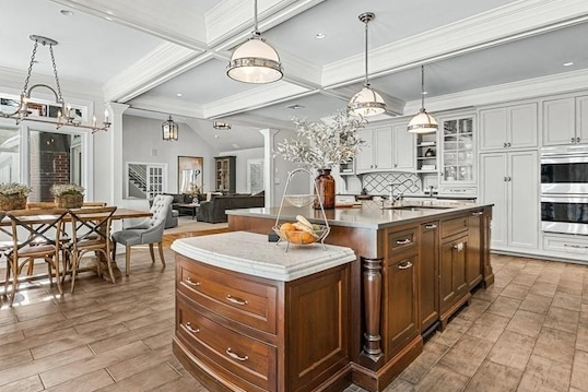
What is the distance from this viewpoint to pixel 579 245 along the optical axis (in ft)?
16.4

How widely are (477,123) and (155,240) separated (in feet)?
17.9

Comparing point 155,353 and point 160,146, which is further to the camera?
point 160,146

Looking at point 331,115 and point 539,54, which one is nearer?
point 539,54

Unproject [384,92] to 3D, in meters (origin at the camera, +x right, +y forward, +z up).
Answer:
(1.53, 5.84, 1.79)

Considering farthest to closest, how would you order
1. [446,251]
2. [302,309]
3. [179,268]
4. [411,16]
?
[411,16], [446,251], [179,268], [302,309]

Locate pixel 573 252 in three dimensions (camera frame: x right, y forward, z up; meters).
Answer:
(3.94, 5.06, -0.80)

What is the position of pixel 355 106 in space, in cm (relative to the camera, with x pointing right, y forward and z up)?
(61, 341, 91)

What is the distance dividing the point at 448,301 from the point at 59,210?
3.85 meters

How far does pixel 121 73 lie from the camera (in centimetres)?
468

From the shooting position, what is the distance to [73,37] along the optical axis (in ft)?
11.5

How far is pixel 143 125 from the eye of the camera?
34.5ft

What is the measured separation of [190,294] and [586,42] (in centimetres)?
490

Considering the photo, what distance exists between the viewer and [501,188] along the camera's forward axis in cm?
566

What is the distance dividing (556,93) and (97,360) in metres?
6.39

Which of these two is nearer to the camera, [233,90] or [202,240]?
[202,240]

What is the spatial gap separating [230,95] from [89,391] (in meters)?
5.09

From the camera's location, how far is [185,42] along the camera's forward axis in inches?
128

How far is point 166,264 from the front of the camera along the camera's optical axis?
4.62 metres

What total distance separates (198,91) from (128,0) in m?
2.88

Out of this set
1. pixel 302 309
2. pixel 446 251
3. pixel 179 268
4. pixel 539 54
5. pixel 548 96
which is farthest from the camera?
pixel 548 96

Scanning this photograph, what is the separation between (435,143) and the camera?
648 centimetres

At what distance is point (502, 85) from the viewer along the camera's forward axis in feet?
17.9
